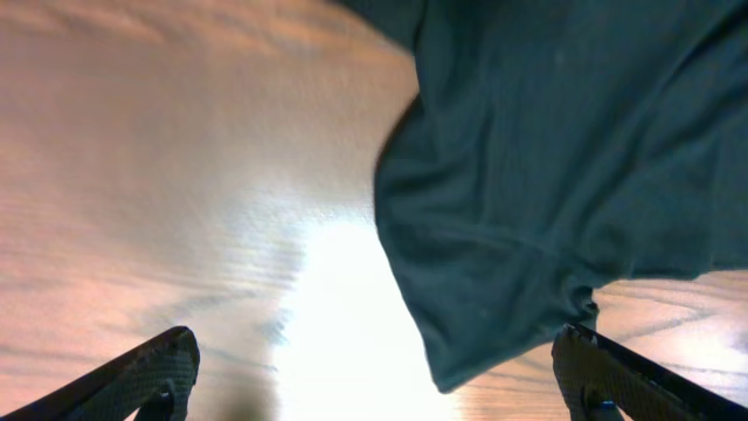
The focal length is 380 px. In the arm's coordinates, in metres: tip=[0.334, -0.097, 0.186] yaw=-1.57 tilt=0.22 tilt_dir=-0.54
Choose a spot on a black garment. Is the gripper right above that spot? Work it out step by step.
Black garment: pixel (562, 181)
Spot straight below the gripper: (345, 185)
Offset right in the picture ~ 0.169 m
Offset up in the picture ~ 0.003 m
Picture right, in the arm's axes = (cos(yaw), sin(yaw)) = (cos(-1.57), sin(-1.57)) = (0.001, -1.000)
Picture up, in the arm's axes = (-sin(yaw), cos(yaw)) = (1.000, 0.001)
Move = offset right * picture right + offset up * picture up = 0.169 * (0.001, -1.000) + 0.003 * (1.000, 0.001) = (0.003, -0.169) m
New position = tip + move = (0.334, -0.097) + (0.003, -0.169) = (0.337, -0.266) m
Distance to move = sqrt(0.003**2 + (-0.169)**2) = 0.169 m
Lined up (within 0.02 m)? 0.169 >= 0.02, so no
